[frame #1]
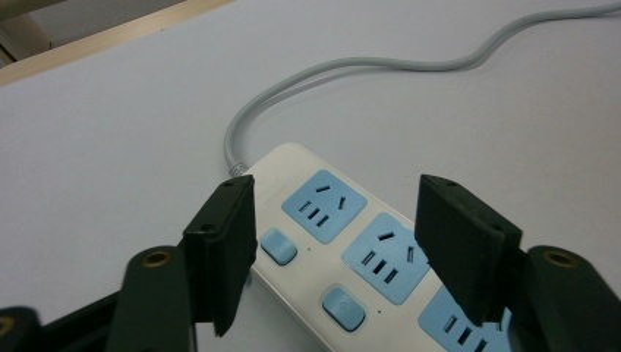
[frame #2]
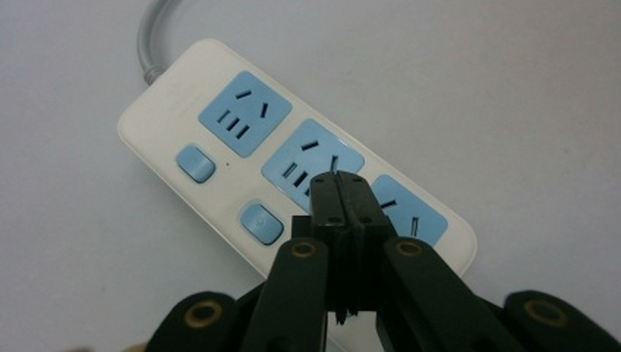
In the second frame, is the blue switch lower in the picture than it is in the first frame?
no

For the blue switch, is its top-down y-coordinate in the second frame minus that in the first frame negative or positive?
negative

